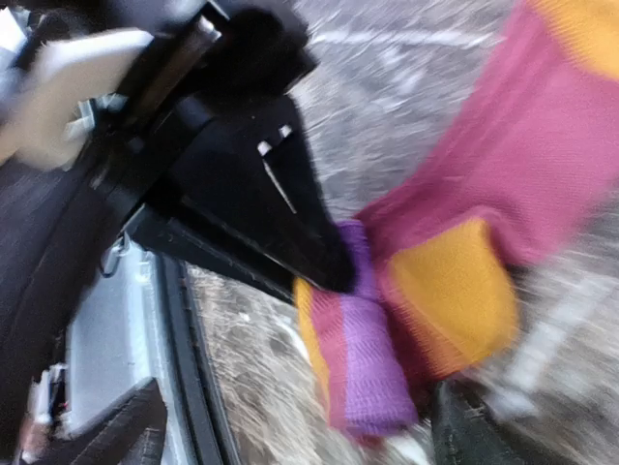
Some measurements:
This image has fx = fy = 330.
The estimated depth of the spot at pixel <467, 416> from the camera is 0.08 meters.
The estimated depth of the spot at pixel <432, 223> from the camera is 0.12 meters.
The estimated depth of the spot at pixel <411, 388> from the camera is 0.10 meters.
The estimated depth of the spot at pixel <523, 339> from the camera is 0.09 meters.
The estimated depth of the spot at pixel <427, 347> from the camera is 0.10 meters.
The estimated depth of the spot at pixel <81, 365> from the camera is 0.44 meters.
